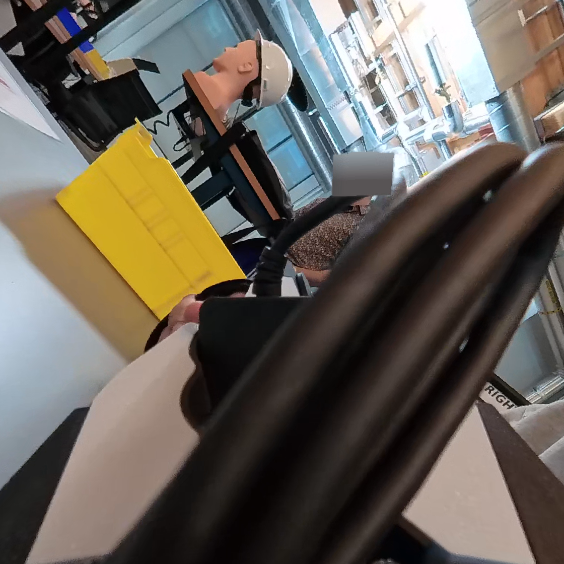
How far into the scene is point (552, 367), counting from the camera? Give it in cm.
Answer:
324.5 cm.
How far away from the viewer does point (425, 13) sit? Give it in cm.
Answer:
401.3 cm.
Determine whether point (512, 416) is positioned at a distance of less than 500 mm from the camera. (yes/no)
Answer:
Yes.
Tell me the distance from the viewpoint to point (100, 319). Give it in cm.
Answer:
30.1 cm.
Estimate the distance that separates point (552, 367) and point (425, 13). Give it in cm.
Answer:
323.3 cm.
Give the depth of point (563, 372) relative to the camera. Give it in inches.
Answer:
121.9 in.
